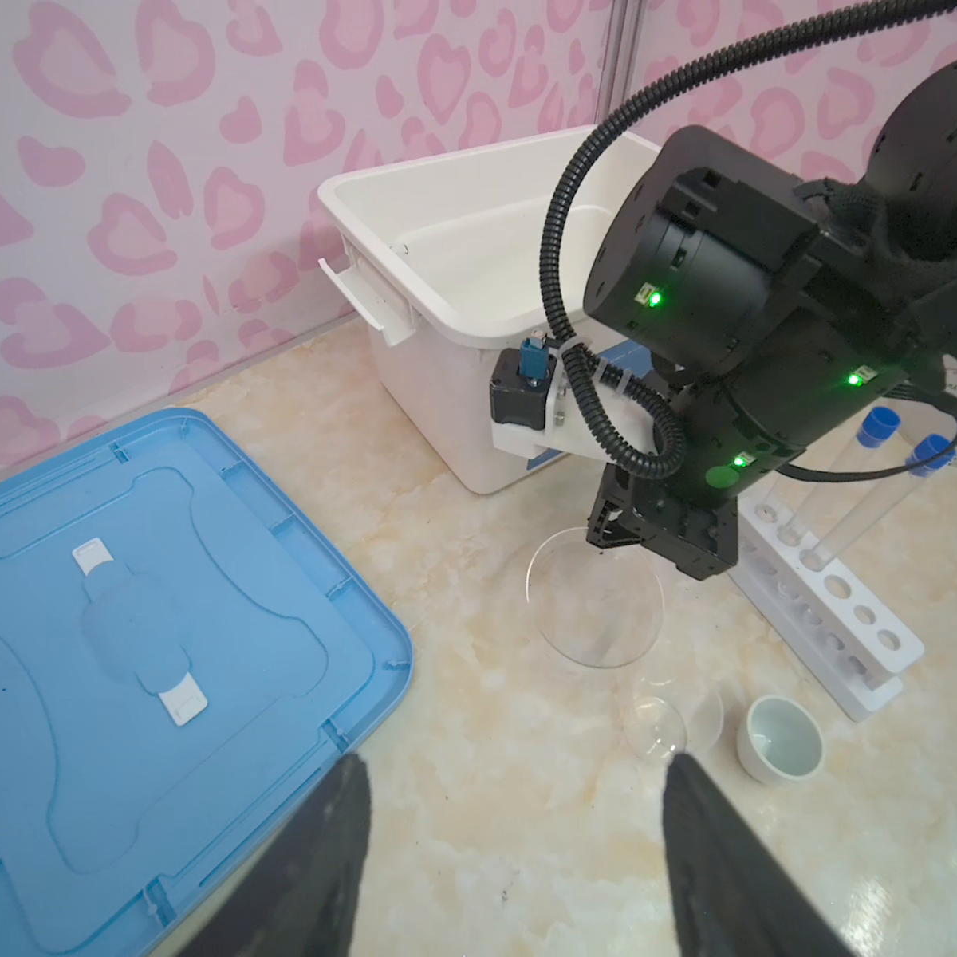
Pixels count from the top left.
If the gripper slid straight sideways into the cup, which side of the cup, as the camera sees it, would take the hit, right or left? -> left
To tow the cup toward the nearer side edge of the picture, do you pull it left? -> no
